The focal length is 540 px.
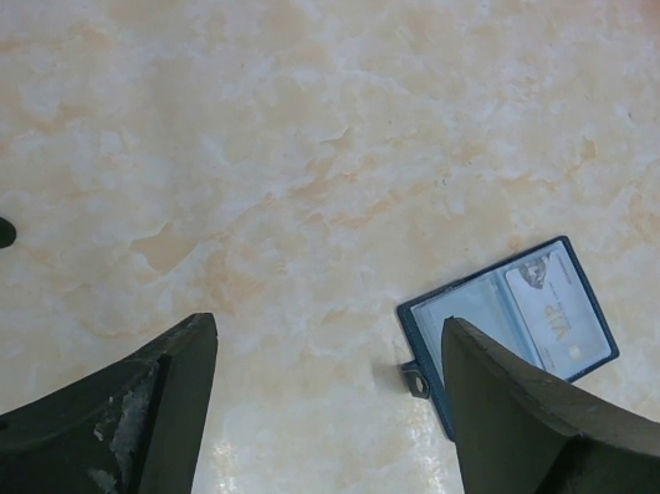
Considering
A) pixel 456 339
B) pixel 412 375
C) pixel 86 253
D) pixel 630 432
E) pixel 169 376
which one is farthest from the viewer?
pixel 412 375

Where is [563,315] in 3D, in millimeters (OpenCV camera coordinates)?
(177, 52, 405)

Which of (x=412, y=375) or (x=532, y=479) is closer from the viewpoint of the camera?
(x=532, y=479)

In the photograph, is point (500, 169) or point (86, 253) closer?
point (86, 253)

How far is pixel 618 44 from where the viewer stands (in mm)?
480

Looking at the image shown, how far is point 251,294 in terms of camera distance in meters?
0.363

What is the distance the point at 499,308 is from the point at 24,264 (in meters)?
0.323

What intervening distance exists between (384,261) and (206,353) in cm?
26.1

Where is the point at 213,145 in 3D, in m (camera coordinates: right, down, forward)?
(-0.081, -0.070, 0.375)

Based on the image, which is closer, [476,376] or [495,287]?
[476,376]

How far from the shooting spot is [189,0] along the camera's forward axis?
39.0 centimetres

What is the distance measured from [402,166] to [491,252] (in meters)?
0.095

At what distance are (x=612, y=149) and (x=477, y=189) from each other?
0.136 metres

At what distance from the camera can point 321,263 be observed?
0.379m

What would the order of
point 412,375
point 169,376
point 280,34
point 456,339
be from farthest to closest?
point 280,34, point 412,375, point 456,339, point 169,376

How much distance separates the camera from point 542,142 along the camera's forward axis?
442mm

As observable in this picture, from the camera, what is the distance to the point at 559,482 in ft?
0.237

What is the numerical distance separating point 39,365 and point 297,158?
21.6 centimetres

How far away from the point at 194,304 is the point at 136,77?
162 millimetres

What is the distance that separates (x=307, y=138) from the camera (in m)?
0.393

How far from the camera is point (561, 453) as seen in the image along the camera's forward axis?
0.234ft

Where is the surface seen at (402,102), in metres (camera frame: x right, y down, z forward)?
(0.055, -0.111, 0.417)

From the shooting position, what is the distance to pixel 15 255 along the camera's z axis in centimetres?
33.2
